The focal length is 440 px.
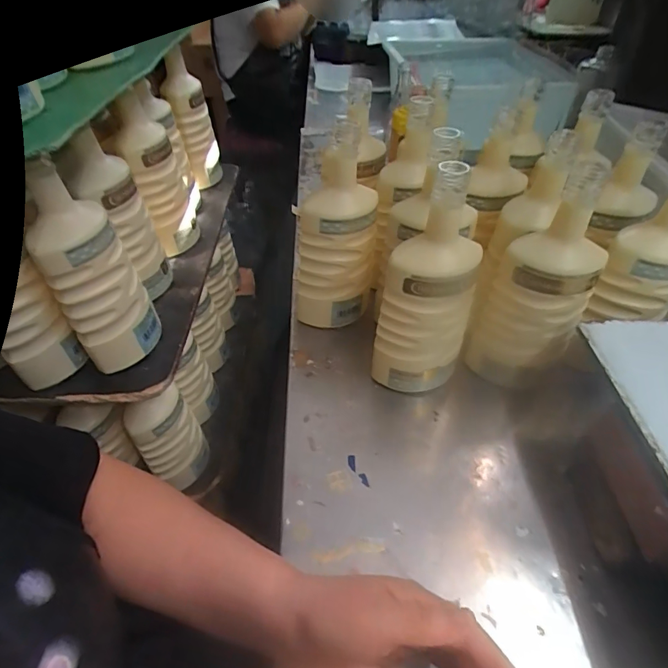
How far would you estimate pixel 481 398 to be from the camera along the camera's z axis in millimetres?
551

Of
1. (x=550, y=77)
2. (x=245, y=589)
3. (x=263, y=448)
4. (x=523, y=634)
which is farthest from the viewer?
(x=263, y=448)

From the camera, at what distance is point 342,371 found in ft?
1.802

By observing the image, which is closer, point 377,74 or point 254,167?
point 377,74

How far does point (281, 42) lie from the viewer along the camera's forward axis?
1.028 meters

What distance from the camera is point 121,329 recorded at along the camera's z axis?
1.577ft

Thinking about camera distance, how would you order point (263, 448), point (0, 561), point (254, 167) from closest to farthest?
1. point (0, 561)
2. point (263, 448)
3. point (254, 167)

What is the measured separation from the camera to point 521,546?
1.325 ft

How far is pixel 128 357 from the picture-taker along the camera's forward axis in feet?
1.655

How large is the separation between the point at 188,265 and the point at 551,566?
0.582m

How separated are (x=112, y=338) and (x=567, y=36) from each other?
3.509ft

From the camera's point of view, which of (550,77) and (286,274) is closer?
(550,77)

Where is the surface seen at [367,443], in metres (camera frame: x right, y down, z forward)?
(0.036, 0.118, 0.473)

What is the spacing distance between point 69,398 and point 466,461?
440 mm

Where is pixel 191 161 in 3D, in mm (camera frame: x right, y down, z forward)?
(-230, -280, 706)

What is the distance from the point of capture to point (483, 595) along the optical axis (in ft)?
1.218

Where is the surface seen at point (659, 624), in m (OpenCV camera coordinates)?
(0.254, 0.227, 0.341)

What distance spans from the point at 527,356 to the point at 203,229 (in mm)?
520

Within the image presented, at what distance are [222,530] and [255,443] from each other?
2.780 feet

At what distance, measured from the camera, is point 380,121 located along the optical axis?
0.891 m

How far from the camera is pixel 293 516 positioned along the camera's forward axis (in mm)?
414

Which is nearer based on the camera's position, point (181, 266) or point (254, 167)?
point (181, 266)

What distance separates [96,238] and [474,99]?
2.358 feet
